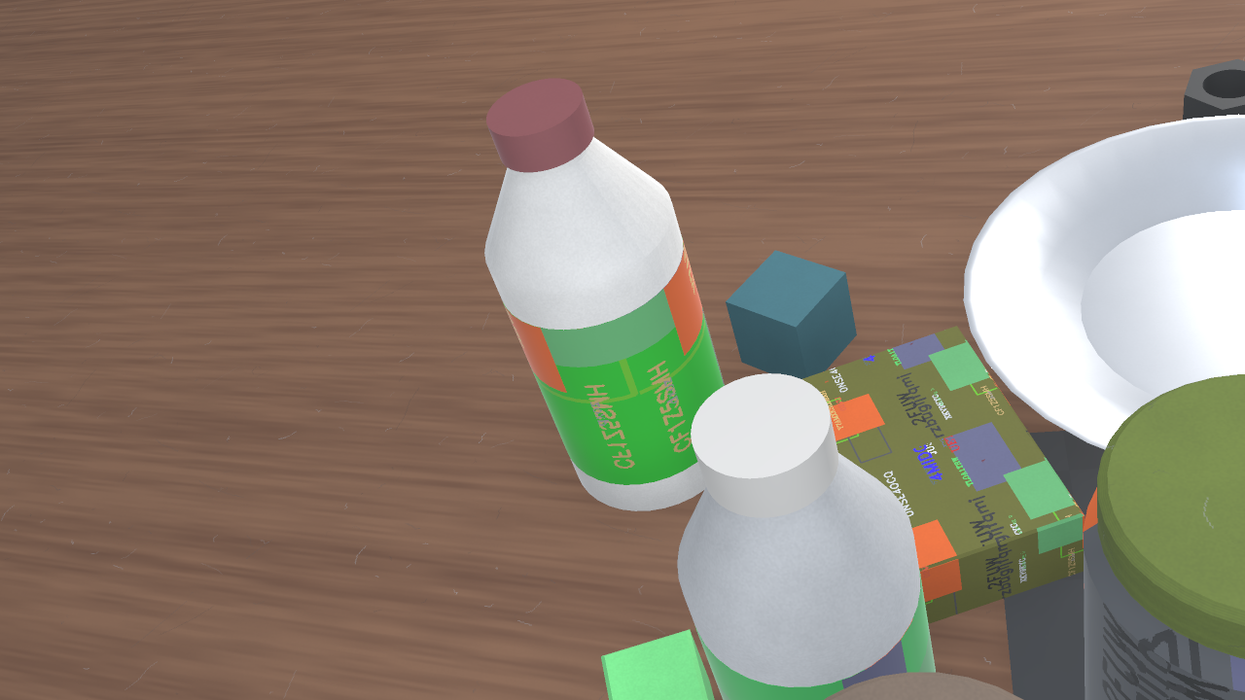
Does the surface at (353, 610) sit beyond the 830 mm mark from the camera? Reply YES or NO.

NO

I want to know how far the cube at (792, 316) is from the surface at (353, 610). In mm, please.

192 mm

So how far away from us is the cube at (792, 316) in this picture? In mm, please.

451 mm

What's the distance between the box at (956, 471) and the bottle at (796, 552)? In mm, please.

136 mm

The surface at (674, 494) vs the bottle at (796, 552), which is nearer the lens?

the bottle at (796, 552)

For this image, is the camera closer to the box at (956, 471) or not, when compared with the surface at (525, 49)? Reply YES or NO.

YES

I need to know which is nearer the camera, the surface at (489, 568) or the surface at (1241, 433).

the surface at (1241, 433)

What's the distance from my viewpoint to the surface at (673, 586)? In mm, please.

418 mm

